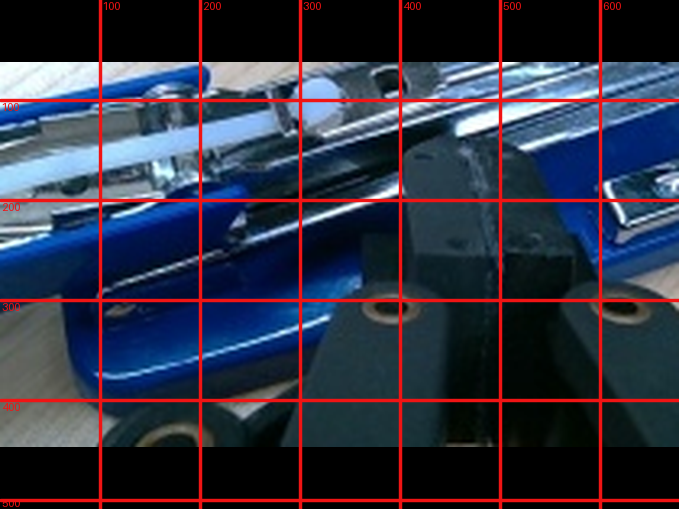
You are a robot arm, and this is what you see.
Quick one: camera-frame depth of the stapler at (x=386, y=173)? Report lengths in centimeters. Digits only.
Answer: 10.4
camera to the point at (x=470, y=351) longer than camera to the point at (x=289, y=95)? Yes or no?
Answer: no
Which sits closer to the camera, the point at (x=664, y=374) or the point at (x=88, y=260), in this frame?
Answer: point at (x=664, y=374)
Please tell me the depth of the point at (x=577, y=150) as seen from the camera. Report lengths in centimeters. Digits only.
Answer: 11.3
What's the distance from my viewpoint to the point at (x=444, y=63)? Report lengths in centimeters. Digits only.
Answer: 10.3
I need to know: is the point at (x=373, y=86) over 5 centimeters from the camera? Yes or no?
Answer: yes
